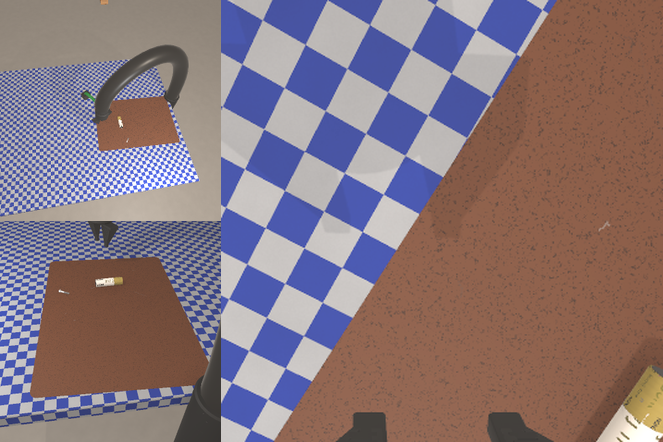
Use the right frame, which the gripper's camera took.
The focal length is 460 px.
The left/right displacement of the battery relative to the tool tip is 0.094 meters right.
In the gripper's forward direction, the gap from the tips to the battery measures 0.042 meters.
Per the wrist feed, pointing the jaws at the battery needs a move down.
